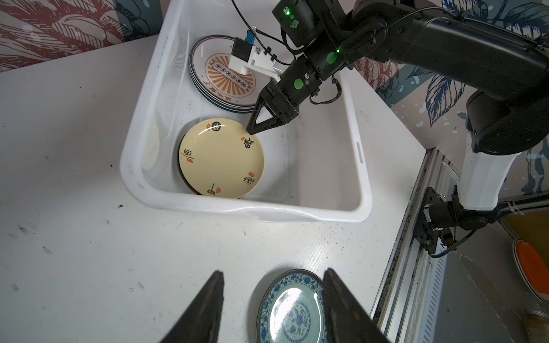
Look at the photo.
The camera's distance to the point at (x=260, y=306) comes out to 298 mm.
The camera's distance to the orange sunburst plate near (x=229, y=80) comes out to 419 mm.
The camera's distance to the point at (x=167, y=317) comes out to 263 mm.
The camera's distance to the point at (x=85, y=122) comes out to 306 mm.
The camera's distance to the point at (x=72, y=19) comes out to 316 mm.
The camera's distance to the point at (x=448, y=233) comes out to 576 mm.
